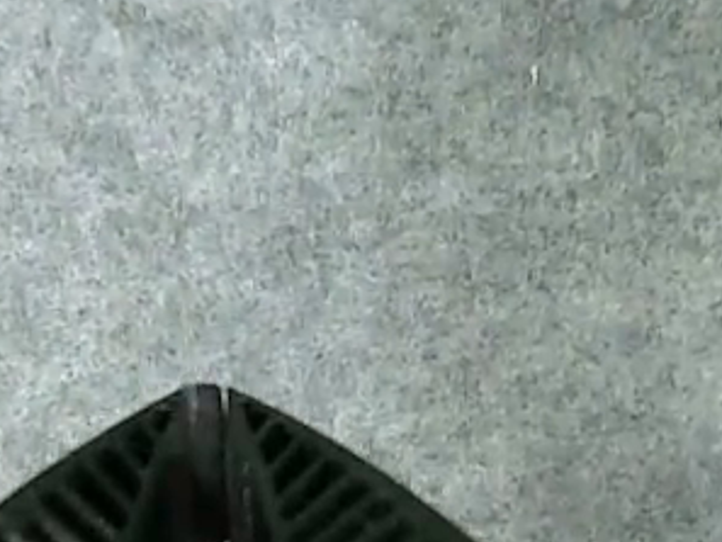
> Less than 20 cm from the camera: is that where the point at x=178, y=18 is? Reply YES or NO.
NO
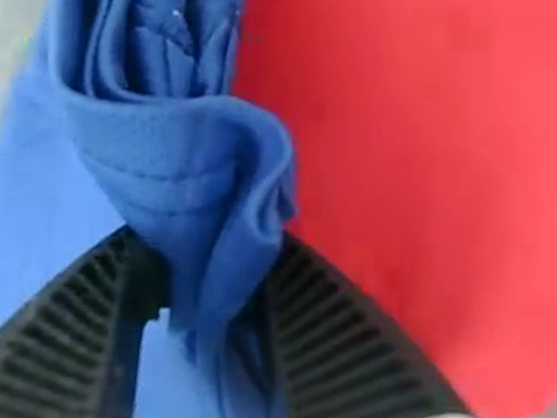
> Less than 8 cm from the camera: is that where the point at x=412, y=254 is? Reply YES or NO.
NO
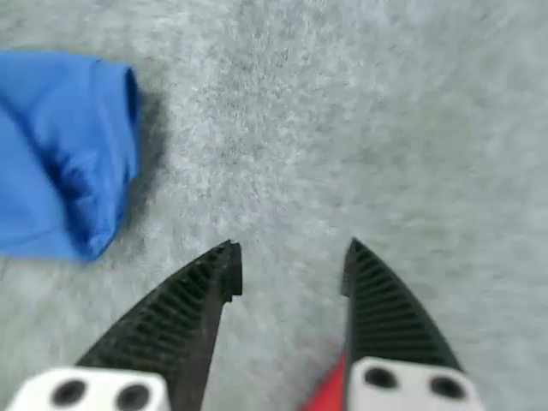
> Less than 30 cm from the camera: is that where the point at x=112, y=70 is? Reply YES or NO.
YES
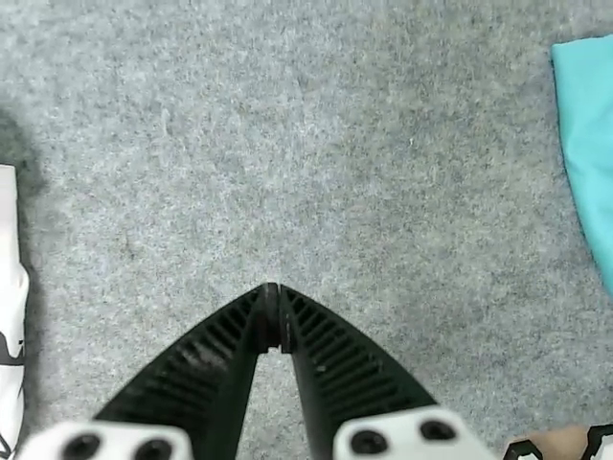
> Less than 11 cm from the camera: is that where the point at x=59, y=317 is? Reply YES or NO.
NO
